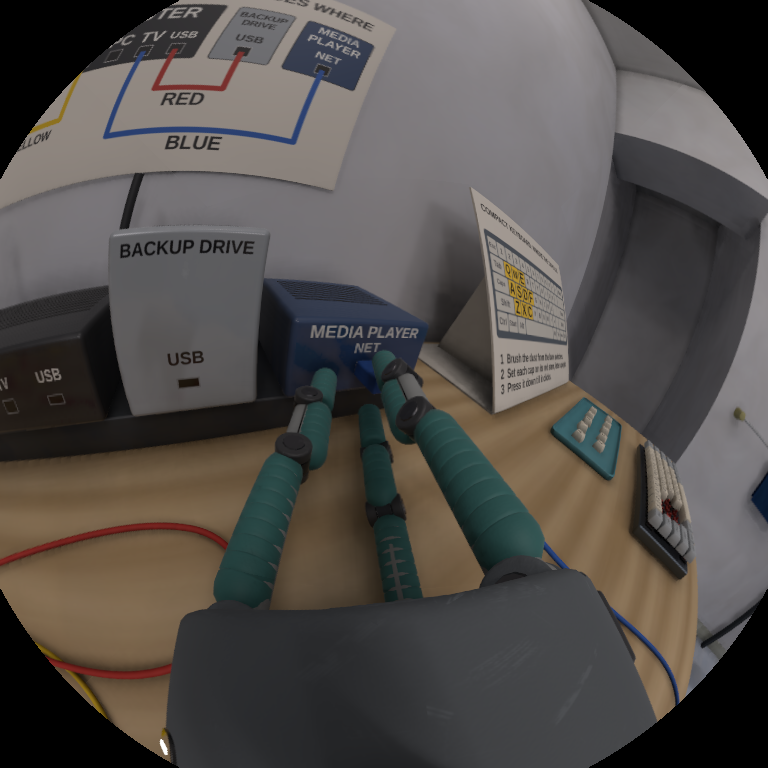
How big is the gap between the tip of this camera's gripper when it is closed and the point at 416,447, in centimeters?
8.0

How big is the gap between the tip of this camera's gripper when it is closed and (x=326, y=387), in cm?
2.8

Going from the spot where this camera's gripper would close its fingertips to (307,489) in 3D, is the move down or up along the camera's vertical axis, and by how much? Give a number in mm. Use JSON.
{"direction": "down", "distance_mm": 60}

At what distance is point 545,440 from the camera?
0.279 metres

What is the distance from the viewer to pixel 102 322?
9.3 centimetres

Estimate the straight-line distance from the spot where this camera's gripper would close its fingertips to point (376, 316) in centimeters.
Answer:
6.3

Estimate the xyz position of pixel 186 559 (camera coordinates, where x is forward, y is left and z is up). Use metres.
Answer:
(0.084, 0.099, -0.088)

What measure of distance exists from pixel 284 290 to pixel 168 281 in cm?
11.5

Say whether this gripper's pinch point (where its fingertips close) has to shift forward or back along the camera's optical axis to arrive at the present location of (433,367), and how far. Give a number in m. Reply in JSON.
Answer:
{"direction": "forward", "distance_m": 0.203}

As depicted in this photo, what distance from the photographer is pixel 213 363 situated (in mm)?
130

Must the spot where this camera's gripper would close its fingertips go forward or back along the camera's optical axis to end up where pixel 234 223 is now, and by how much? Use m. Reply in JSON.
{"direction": "forward", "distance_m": 0.045}

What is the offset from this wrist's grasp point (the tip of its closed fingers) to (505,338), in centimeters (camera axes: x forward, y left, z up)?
(14.1, -17.0, 6.4)

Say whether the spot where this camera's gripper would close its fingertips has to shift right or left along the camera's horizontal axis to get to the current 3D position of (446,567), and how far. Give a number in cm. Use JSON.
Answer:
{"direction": "right", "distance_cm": 5.2}

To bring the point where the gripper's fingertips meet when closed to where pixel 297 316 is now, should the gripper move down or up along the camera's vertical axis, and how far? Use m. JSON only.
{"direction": "up", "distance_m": 0.047}

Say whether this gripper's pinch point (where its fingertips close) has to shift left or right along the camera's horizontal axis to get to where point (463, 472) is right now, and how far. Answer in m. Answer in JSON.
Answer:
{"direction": "right", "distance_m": 0.035}

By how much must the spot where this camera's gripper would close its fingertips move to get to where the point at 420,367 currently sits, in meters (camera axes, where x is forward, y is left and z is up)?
(0.198, -0.066, 0.029)

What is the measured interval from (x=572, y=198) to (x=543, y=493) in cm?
87.8

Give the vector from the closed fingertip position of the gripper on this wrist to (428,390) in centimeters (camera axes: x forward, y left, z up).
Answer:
(14.4, -6.8, -0.2)

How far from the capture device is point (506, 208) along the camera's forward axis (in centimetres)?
41.1

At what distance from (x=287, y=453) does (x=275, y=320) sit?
12.5 centimetres
